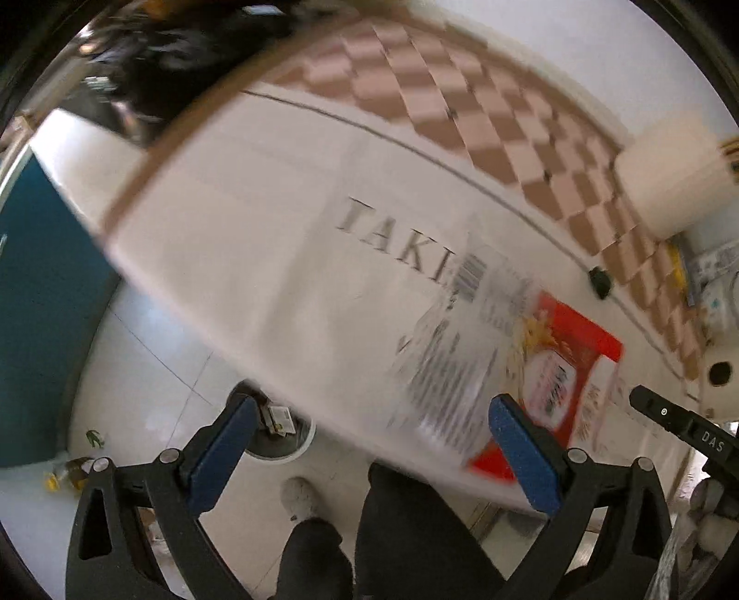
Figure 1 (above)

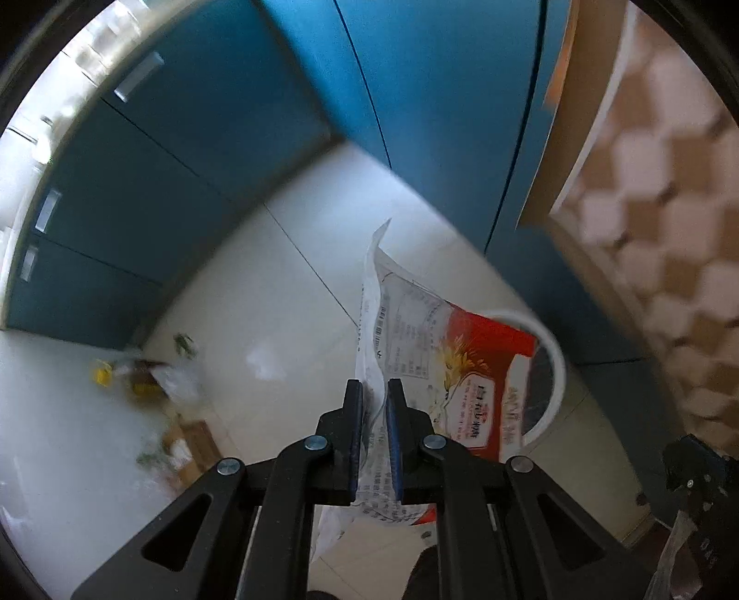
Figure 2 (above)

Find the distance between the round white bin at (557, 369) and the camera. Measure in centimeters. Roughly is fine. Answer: I'd say 40 cm.
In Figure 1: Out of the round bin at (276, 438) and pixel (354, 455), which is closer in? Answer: The round bin at (276, 438), I think.
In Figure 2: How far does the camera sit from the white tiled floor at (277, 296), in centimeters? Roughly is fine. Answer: That's 85 cm.
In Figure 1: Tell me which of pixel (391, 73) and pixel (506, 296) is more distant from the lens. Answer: Pixel (391, 73) is further.
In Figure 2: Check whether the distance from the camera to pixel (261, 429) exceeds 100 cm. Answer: Nope
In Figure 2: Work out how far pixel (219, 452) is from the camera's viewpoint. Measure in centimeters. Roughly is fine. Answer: Estimated at 79 cm.
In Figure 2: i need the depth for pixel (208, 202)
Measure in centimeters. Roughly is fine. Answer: Its depth is about 76 cm.
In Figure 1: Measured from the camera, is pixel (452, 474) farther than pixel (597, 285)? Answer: Nope
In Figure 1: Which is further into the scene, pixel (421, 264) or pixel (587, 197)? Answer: That would be pixel (587, 197).
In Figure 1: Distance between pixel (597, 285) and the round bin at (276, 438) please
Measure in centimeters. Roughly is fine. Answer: 83 cm or so.
